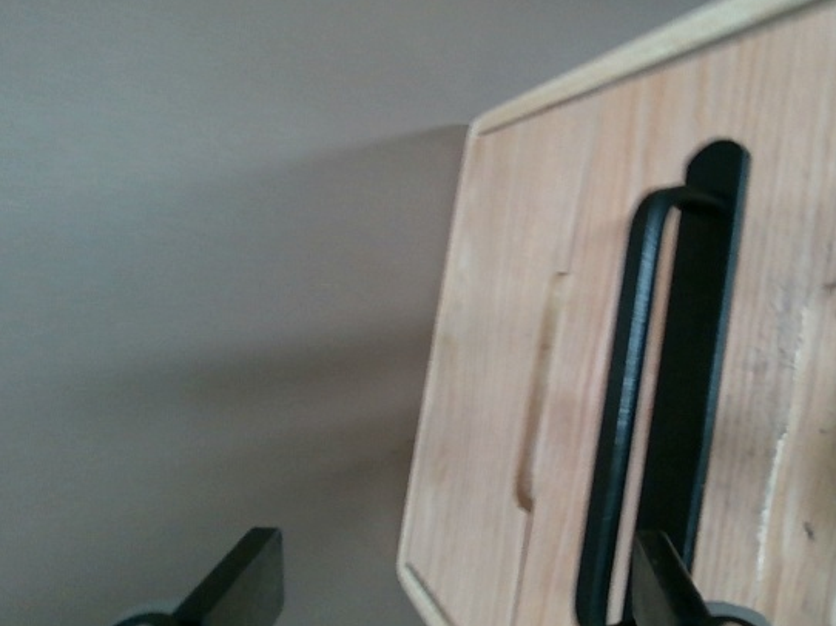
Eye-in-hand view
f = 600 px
What planar move lines the claw up with the handle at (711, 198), no forward motion? -> To line the gripper up with the handle, it should move 3.4 inches to the right and 3.4 inches up.
depth of the handle -> The handle sits 8.2 inches from the camera.
